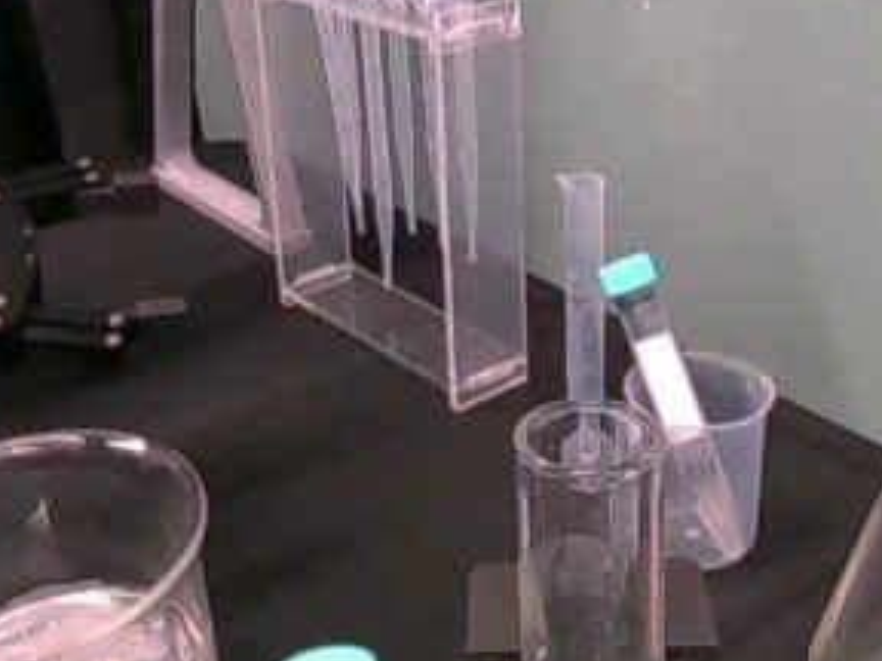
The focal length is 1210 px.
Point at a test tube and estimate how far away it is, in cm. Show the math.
Pixel: (586, 500)
Edge pixels: (522, 624), (663, 619)
Apparent span = √((663 − 522)² + (624 − 619)²) = 141 px
Physical span ≈ 1.7 cm
Distance from the camera = focal length × physical span ÷ apparent span = 1210 × 1.7 ÷ 141 = 14.6 cm
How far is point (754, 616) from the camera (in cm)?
43.3
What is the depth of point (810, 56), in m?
0.836
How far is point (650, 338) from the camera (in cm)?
45.6
